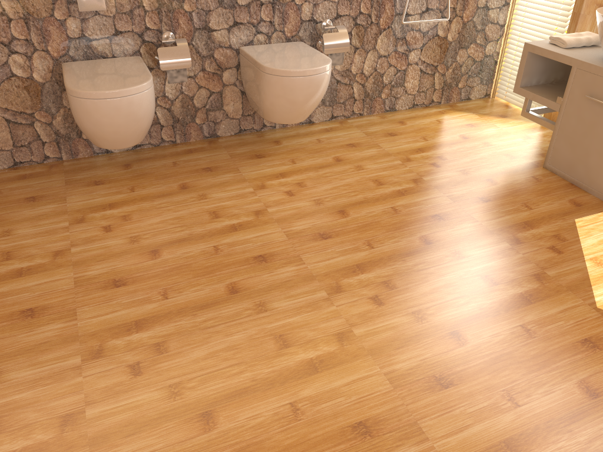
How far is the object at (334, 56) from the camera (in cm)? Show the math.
Opposite edges: (322, 48), (343, 59)
Physical size ~ 13.1 cm
Size in the image = sqrt((343 - 322)**2 + (59 - 48)**2) = 24 px
Focal length ~ 520 px
Distance = focal length * physical size / size in the image = 520 * 13.1 / 24 = 283.8 cm
